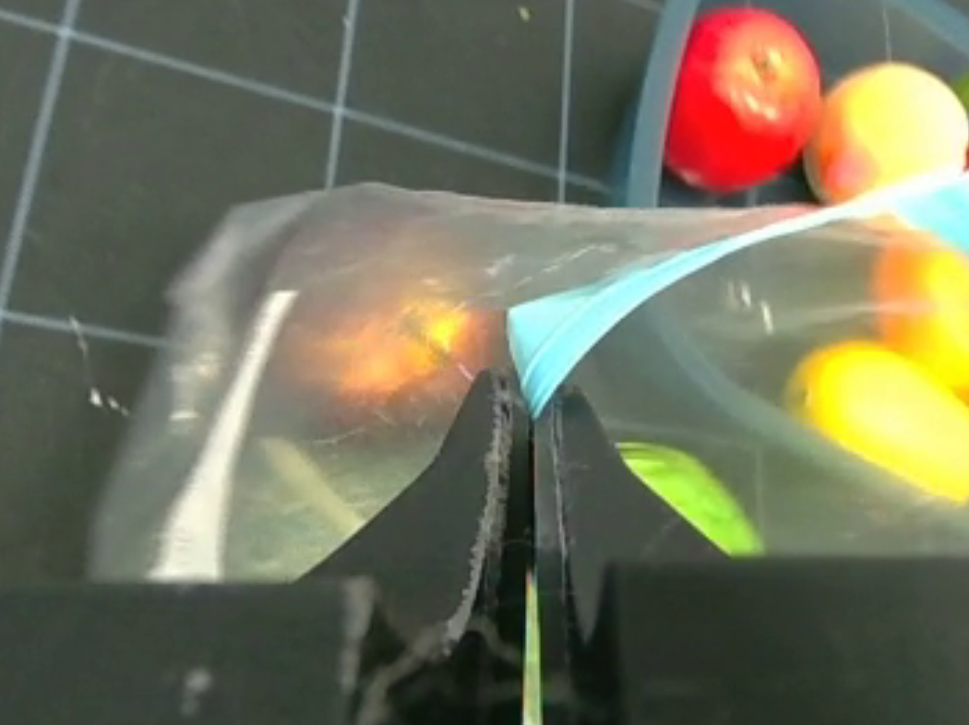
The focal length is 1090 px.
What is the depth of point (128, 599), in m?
0.03
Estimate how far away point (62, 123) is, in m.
0.38
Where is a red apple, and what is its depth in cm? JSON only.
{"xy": [748, 78], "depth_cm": 45.9}
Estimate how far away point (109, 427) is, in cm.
35.8
